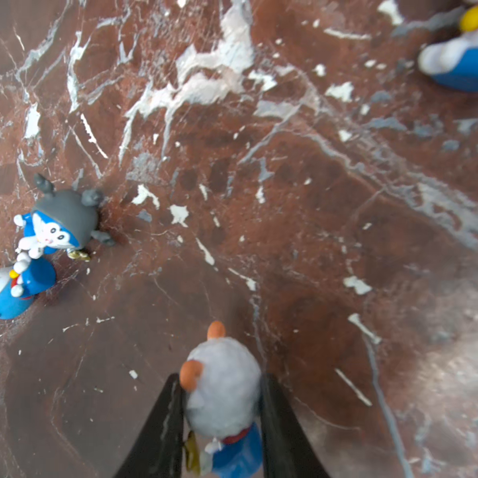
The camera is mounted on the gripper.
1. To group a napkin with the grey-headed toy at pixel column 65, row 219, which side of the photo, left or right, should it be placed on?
Left
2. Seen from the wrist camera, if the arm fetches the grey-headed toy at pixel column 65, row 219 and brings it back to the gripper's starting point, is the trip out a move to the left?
Yes
